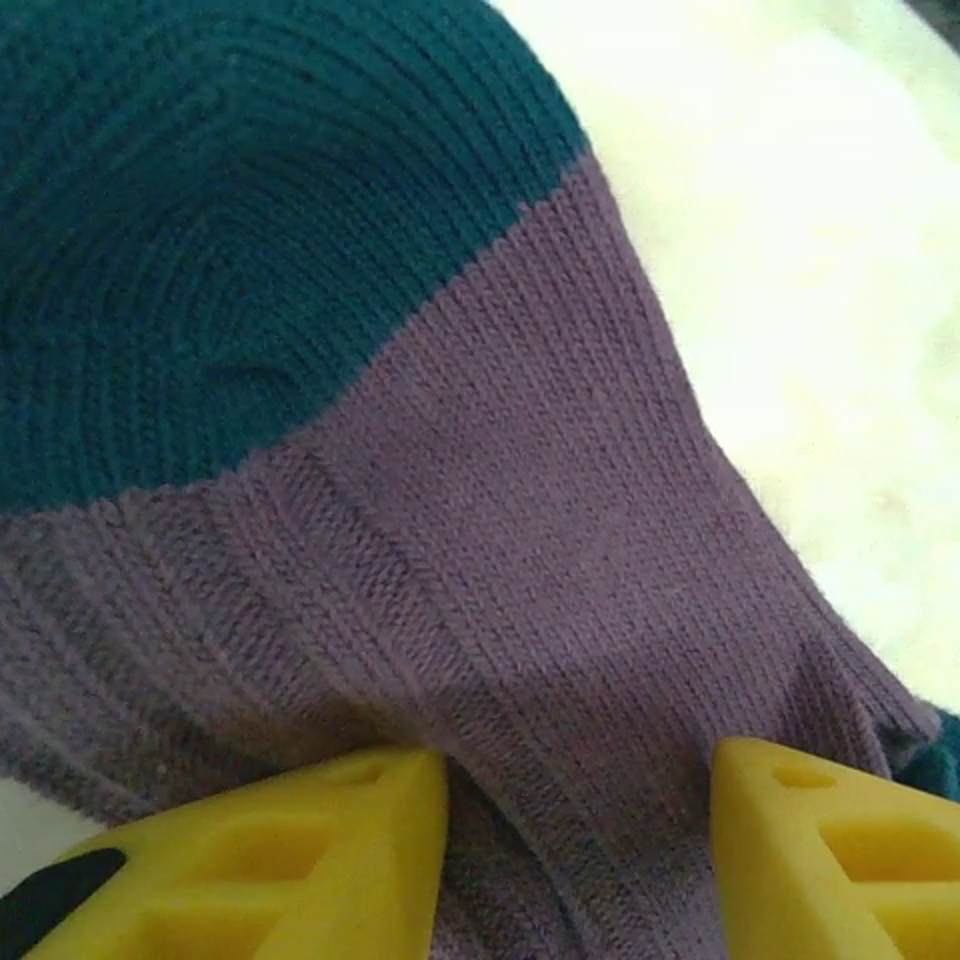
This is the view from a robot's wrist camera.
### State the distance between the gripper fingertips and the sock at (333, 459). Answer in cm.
4.7 cm

